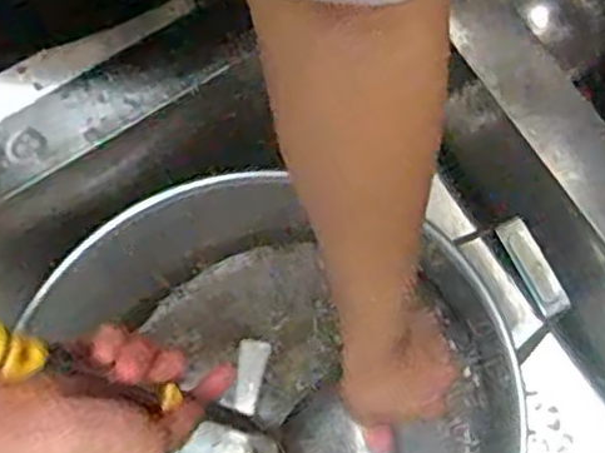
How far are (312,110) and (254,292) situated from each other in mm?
431

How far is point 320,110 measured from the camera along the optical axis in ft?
1.20

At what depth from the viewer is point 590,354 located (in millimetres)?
710

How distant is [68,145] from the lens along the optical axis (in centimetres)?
57.1

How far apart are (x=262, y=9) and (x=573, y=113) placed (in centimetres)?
25.7

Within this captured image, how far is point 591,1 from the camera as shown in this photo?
24.99 inches

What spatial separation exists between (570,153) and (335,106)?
0.22 metres

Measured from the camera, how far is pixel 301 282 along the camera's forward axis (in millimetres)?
774

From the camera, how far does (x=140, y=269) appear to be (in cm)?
78.8

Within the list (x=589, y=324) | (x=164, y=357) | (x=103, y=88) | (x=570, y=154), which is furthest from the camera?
(x=589, y=324)

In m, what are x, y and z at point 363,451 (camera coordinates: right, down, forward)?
(0.048, 0.169, 0.612)

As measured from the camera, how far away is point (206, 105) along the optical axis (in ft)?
2.12

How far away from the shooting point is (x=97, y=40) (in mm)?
554

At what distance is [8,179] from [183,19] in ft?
0.52

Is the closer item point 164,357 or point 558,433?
point 164,357

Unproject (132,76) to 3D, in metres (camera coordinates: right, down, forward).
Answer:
(-0.108, -0.099, 0.558)

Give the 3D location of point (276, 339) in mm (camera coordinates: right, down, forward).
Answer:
(-21, 105, 770)

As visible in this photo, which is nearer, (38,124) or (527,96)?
(527,96)

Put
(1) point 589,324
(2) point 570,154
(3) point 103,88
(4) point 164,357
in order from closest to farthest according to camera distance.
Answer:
1. (4) point 164,357
2. (2) point 570,154
3. (3) point 103,88
4. (1) point 589,324

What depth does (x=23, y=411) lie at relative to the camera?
14.90 inches

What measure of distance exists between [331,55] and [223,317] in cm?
47.3
